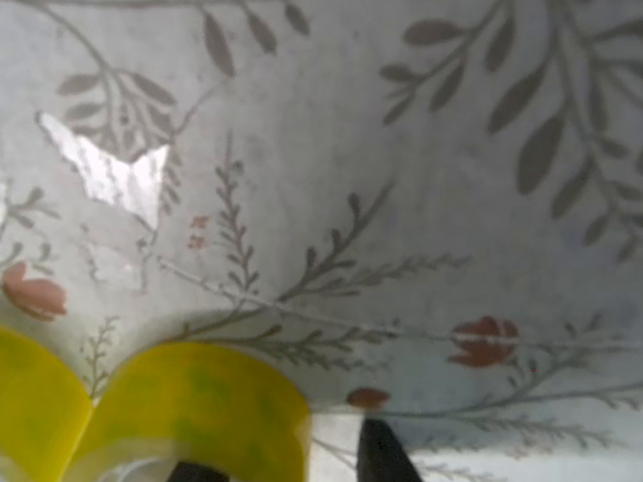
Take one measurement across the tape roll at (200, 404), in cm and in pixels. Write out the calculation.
Real size ≈ 4.1 cm
Edge pixels: (87, 427), (305, 481)
Size in pixels = √((305 − 87)² + (481 − 427)²) = 225 px
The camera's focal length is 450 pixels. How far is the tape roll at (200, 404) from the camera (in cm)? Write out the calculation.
Distance = focal length × real size / size in pixels = 450 × 4.1 / 225 = 8.2 cm
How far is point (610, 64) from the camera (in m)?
0.054
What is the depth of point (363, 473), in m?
0.087
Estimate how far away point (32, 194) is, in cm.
7.2
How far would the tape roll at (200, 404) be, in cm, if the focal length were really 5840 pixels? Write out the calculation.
Distance = focal length × real size / size in pixels = 5840 × 4.1 / 225 = 106.4 cm
